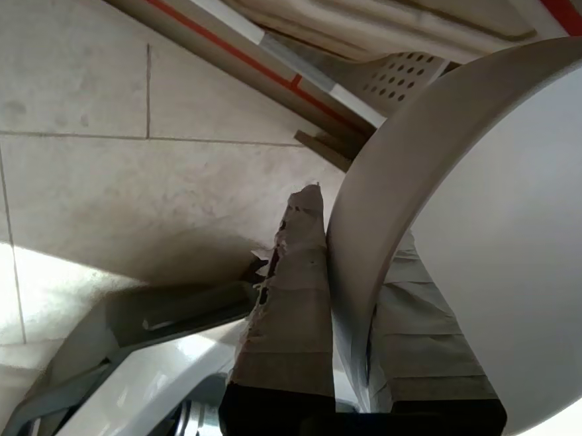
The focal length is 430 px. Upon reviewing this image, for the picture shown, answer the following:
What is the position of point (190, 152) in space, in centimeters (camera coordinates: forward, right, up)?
(64.9, -15.0, 9.8)

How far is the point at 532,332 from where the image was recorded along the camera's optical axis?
14.0cm

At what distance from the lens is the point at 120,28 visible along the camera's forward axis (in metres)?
0.554

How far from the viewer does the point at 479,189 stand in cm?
13.3

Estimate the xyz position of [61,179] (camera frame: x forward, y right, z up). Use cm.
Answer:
(60.3, -31.7, 5.3)

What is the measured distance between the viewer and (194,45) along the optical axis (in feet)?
1.762

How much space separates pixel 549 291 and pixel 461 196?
44 millimetres

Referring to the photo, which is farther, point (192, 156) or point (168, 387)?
point (192, 156)

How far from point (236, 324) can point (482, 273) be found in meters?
0.393

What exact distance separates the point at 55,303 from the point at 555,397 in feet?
2.299

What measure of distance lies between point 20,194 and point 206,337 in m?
0.335

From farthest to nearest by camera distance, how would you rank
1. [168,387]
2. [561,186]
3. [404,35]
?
[168,387]
[404,35]
[561,186]

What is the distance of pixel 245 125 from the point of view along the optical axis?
0.663 m

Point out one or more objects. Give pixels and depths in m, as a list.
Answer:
- bowl (546, 235): 0.135 m

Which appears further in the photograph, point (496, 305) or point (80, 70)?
point (80, 70)

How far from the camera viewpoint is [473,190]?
13.4cm

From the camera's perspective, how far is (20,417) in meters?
0.481

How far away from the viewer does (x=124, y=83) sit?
1.907 ft
